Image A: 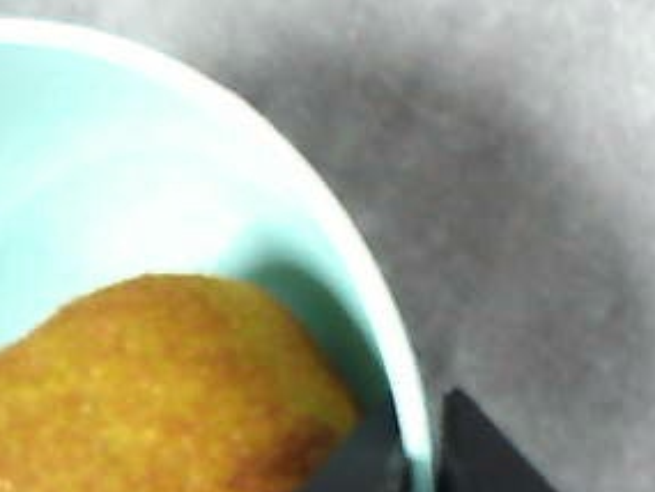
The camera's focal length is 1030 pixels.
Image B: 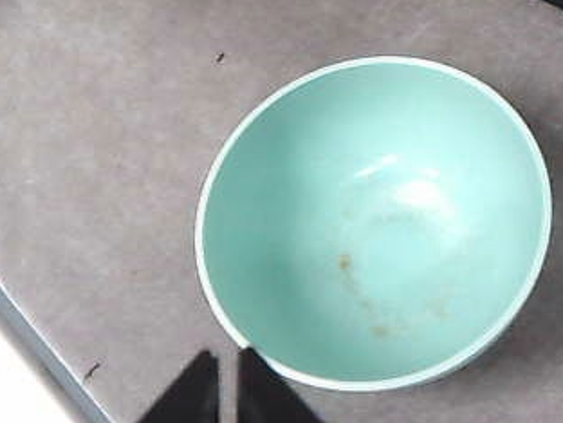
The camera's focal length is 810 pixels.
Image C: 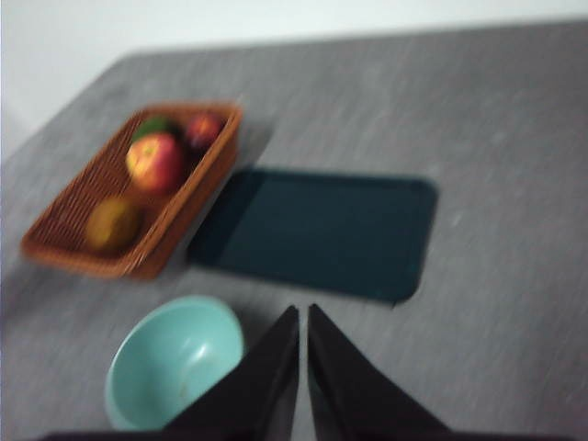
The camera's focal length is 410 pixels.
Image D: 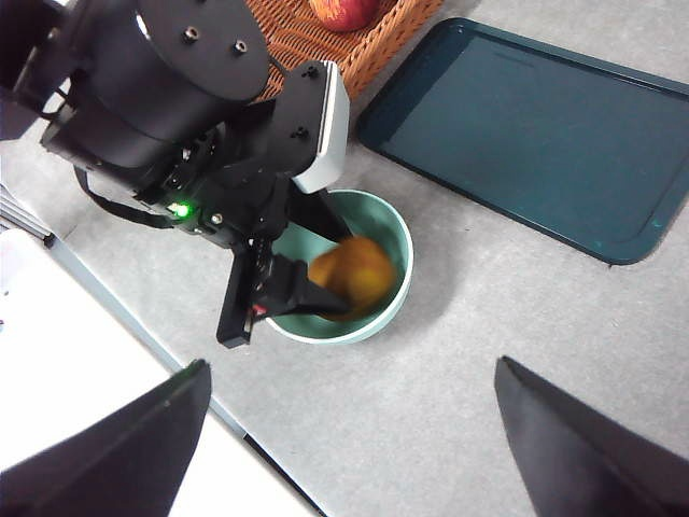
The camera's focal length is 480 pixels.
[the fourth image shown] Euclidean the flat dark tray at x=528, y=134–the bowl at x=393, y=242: 15 cm
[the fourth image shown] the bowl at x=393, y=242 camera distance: 36 cm
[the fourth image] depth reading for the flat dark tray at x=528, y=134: 40 cm
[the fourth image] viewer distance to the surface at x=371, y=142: 44 cm
